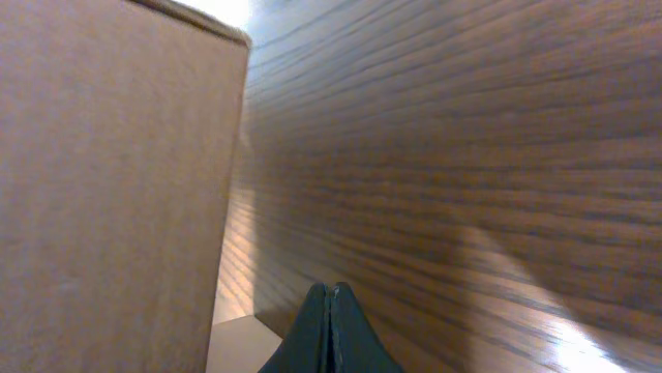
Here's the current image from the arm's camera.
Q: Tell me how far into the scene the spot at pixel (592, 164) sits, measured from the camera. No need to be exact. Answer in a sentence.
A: The spot at pixel (592, 164) lies at roughly 8 cm from the camera.
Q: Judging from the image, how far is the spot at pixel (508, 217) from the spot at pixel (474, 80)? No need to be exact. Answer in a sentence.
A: A straight line from the spot at pixel (508, 217) to the spot at pixel (474, 80) would be 4 cm long.
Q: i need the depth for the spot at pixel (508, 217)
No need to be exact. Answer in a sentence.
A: Along the camera's viewing axis, the spot at pixel (508, 217) is 10 cm out.
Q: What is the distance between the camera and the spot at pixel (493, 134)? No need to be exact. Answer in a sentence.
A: From where the picture was taken, the spot at pixel (493, 134) is about 10 cm away.
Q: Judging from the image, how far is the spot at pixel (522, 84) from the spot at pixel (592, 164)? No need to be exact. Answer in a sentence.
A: The actual distance between the spot at pixel (522, 84) and the spot at pixel (592, 164) is close to 3 cm.
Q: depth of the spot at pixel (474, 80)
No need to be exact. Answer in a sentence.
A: The camera is separated from the spot at pixel (474, 80) by 10 cm.
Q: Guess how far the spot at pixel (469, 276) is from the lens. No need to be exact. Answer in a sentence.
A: Seen from the camera, the spot at pixel (469, 276) lies at a depth of 11 cm.
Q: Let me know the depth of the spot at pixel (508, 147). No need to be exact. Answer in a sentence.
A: Looking through the camera, the spot at pixel (508, 147) is about 9 cm away.
